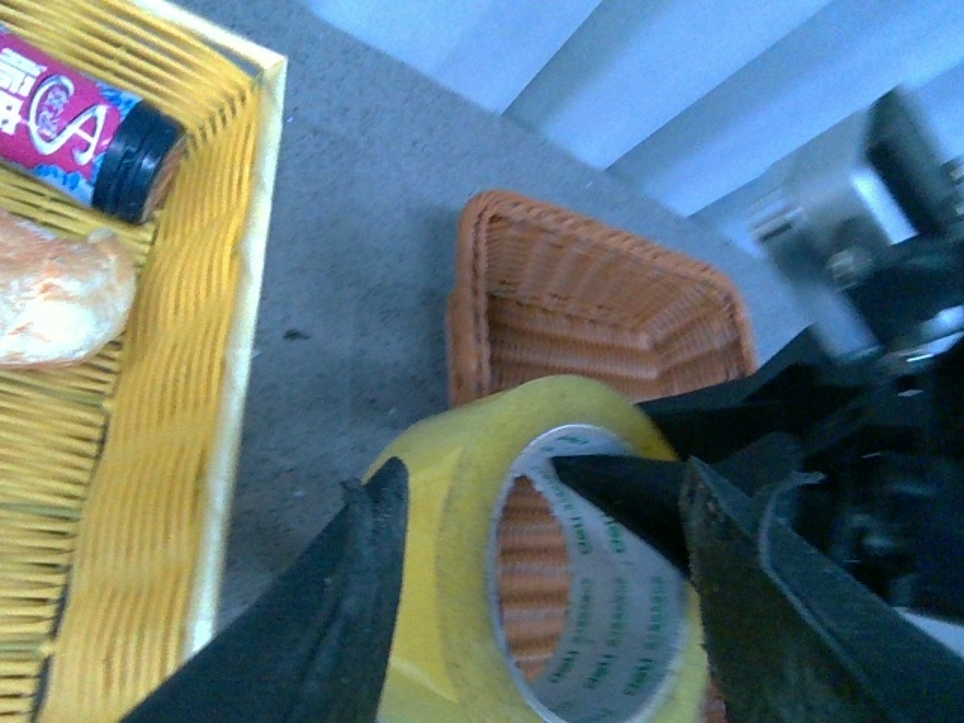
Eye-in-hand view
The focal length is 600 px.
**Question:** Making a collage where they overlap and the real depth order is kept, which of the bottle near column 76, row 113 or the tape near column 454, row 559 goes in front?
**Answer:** the tape

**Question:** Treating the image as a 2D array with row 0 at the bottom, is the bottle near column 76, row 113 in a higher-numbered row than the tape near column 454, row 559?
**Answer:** yes

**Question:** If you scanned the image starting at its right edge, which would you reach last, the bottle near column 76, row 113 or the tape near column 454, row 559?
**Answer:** the bottle

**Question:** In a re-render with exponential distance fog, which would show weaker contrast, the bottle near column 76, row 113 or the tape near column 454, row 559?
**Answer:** the bottle

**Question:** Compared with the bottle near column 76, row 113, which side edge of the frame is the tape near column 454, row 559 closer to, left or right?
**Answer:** right

